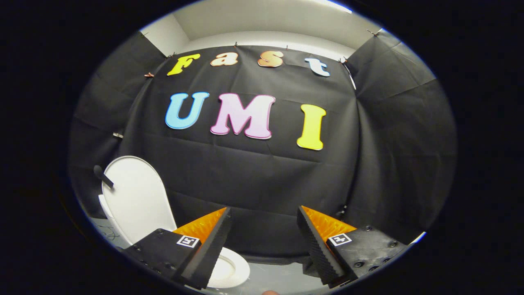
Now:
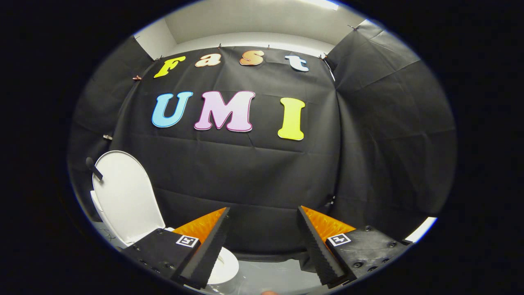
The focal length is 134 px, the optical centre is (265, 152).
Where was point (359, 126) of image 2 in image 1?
[378, 138]
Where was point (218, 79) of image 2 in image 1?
[235, 80]
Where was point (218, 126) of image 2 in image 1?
[236, 131]
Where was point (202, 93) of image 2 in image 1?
[218, 94]
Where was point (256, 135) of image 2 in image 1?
[275, 142]
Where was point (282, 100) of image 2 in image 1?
[303, 106]
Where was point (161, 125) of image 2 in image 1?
[175, 127]
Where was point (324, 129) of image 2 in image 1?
[343, 139]
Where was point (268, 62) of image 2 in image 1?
[288, 64]
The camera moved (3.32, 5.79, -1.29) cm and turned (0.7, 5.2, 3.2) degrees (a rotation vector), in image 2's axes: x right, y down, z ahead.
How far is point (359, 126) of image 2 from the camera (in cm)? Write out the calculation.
Match in image 1: (378, 138)
Lens distortion: too large to triangulate
Estimated depth ≈ 64.6 cm
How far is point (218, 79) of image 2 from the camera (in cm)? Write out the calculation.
Match in image 1: (235, 80)
Lens distortion: too large to triangulate
Estimated depth ≈ 77.6 cm
